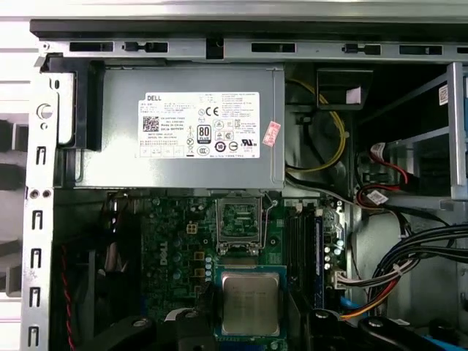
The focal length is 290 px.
1. I'm about to grab the grey power supply at (190, 124). How wide is it?
7.9 cm
2. Camera distance of the grey power supply at (190, 124)?
18.4 cm
3. please estimate depth for the cpu at (250, 303)
14.5 cm
4. Compute the norm of the vector from the grey power supply at (190, 124) to the cpu at (250, 303).
11.1 cm
5. Compute the real length of the grey power supply at (190, 124).
11.5 cm
